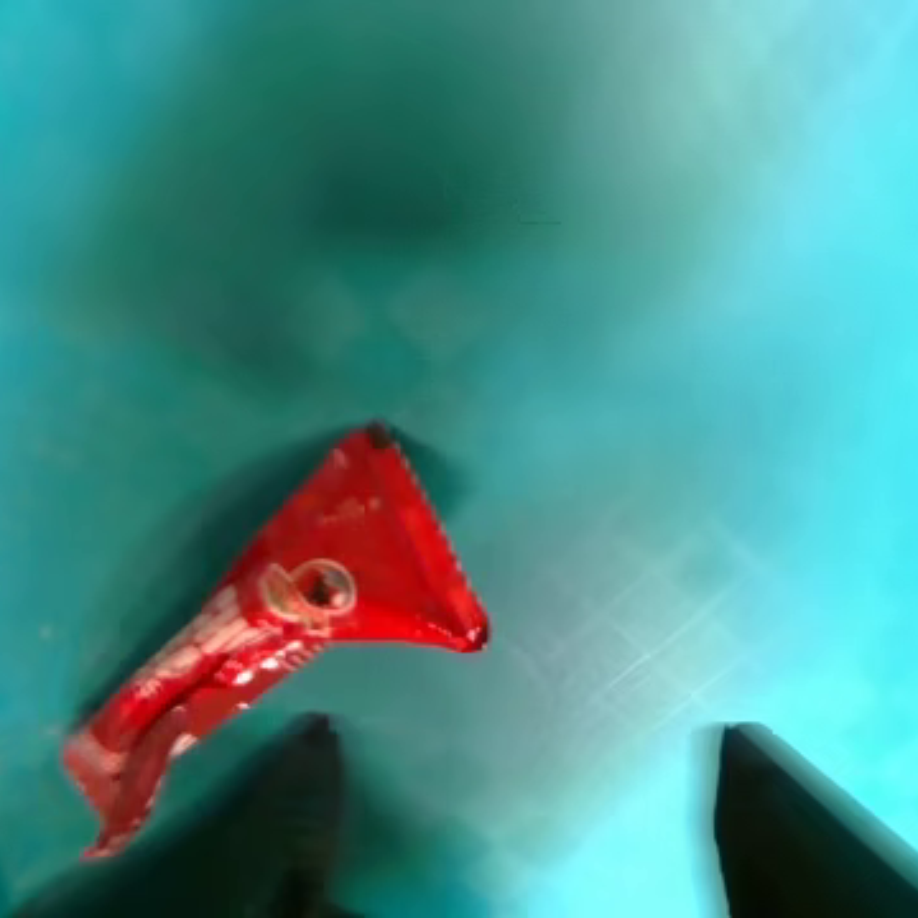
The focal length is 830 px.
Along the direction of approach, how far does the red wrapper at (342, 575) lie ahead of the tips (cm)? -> 3.1
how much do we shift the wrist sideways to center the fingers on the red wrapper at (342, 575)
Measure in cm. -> left by 2.7
